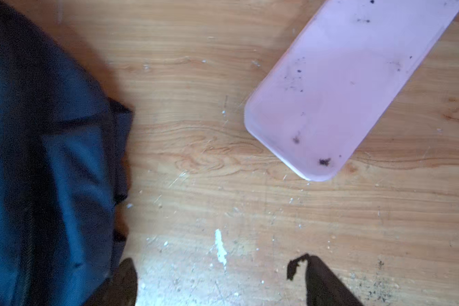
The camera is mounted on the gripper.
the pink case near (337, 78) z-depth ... 188 millimetres.
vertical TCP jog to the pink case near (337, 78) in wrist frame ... 42 millimetres up.
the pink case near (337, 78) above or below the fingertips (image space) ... Above.
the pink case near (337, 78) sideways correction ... 97 millimetres to the right.
